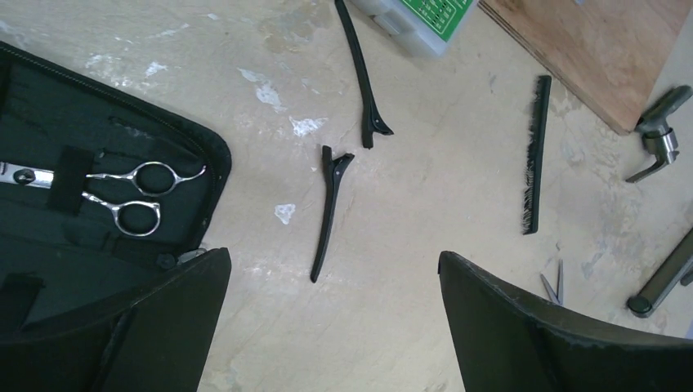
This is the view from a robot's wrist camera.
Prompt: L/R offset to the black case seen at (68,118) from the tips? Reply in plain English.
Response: The lateral offset of the black case seen at (68,118) from the gripper fingertips is 6.4 in left.

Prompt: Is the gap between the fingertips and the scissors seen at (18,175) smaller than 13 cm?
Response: Nope.

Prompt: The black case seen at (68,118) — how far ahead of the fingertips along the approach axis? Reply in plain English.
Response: The remaining forward travel before the fingers are even with the black case seen at (68,118) is 3.7 in.

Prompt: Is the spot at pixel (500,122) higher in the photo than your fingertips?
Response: Yep.

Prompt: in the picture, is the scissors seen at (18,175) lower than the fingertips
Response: Nope.

